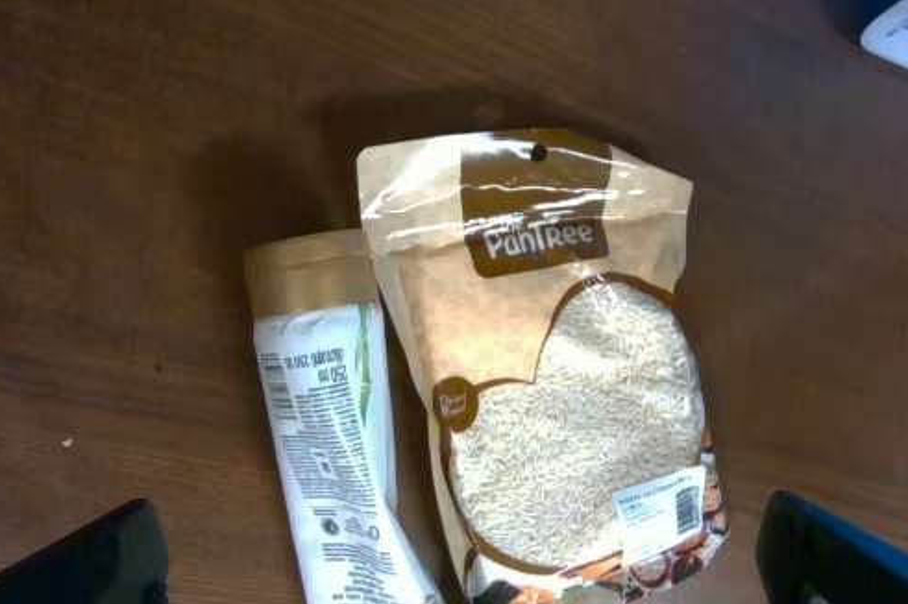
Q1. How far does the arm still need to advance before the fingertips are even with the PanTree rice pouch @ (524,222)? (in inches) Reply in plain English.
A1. Looking down the gripper's axis, the fingertips are behind the PanTree rice pouch @ (524,222) by 7.6 inches.

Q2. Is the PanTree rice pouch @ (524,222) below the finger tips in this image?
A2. No.

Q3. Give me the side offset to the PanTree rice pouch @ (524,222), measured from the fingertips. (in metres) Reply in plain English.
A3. Centering the tool tip on the PanTree rice pouch @ (524,222) calls for a sideways translation of 0.027 metres to the right.

